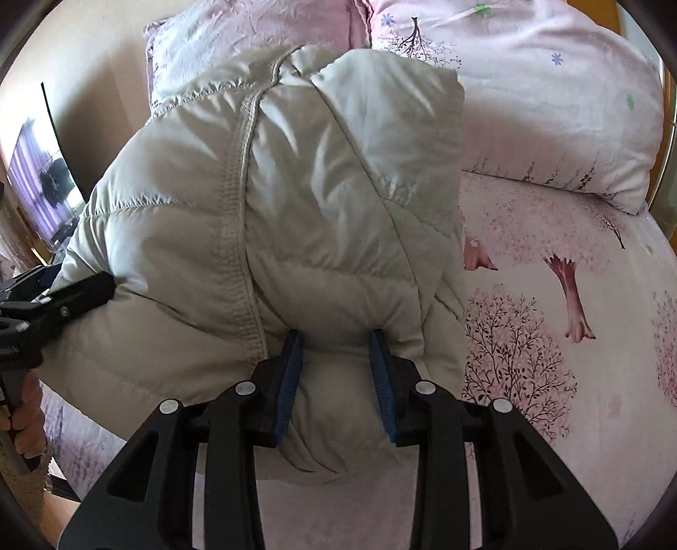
(1) Please compute the straight-line distance between the point at x=224, y=158 and the point at x=174, y=292. Give it in cm. No need to be exact.
Solution: ~7 centimetres
(2) Figure out whether the point at x=557, y=342 or the point at x=174, y=292 is nearer the camera.
Solution: The point at x=174, y=292
(3) What is the distance between the camera and the point at x=224, y=158 (cm)? No need to be exact.
Solution: ~11 centimetres
(4) What's the depth of the point at x=396, y=274 in this frame (cm)? No need to be exact.
Solution: ~11 centimetres
(5) Judging from the image, how far is the point at x=396, y=274 from the point at x=557, y=342 (cm)? No need to be exact.
Solution: ~15 centimetres
(6) what is distance of the point at x=397, y=210 to the camera
Give it in cm. No need to be exact.
Solution: ~11 centimetres
(7) i need the depth for the point at x=271, y=284
Give it in cm. No need to be exact.
Solution: ~11 centimetres
(8) From the camera, how far is the point at x=419, y=91 (cm)? No need to be exact.
Solution: ~10 centimetres
